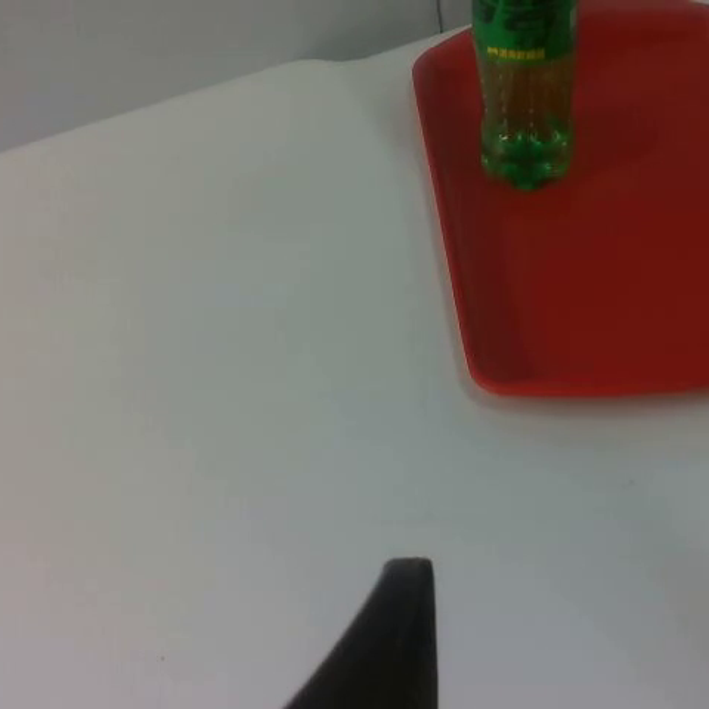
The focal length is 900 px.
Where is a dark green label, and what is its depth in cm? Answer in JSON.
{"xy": [516, 30], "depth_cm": 51.9}
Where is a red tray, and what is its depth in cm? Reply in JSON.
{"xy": [706, 251], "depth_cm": 56.1}
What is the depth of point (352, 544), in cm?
45.0
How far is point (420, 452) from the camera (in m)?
0.482
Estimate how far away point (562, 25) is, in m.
0.524
